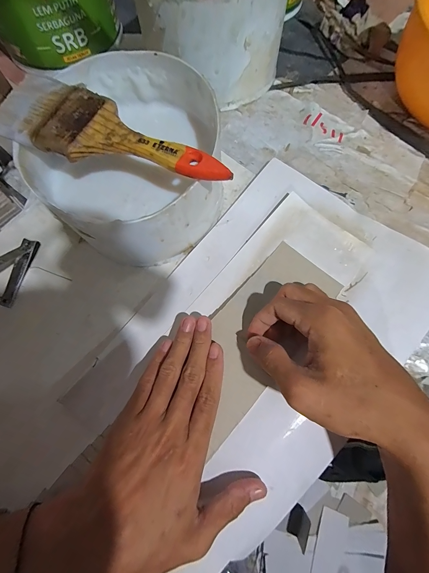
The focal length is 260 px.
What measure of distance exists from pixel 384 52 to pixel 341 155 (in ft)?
0.71

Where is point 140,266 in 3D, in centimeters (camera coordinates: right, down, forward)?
(-8.2, -2.2, 28.9)

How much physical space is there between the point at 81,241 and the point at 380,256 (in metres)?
0.33

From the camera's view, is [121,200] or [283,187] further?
[283,187]

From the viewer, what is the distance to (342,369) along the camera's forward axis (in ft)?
0.56

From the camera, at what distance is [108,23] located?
0.36 m

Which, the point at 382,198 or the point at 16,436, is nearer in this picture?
the point at 16,436

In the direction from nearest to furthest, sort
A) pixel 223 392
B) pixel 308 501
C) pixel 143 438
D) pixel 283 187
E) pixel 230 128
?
pixel 143 438 < pixel 223 392 < pixel 283 187 < pixel 230 128 < pixel 308 501

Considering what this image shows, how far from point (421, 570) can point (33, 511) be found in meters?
0.26

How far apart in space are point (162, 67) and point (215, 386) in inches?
11.66

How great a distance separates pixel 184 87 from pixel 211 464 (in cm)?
34.9

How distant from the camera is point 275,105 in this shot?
33.7cm

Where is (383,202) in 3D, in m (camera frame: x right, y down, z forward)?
(0.189, -0.094, 0.292)

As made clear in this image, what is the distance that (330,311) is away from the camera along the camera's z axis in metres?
0.19

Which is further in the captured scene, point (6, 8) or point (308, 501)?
point (308, 501)

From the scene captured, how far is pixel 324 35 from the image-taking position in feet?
1.27

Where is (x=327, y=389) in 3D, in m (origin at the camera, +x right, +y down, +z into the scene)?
(0.072, 0.066, 0.166)

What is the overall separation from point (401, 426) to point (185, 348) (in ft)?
0.53

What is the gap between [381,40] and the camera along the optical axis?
14.87 inches

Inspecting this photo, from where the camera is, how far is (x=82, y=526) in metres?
0.16

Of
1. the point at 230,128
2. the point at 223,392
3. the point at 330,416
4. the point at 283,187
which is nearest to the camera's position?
the point at 330,416

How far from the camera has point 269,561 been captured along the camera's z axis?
732 millimetres

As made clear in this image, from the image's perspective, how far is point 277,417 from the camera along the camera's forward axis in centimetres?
23.6
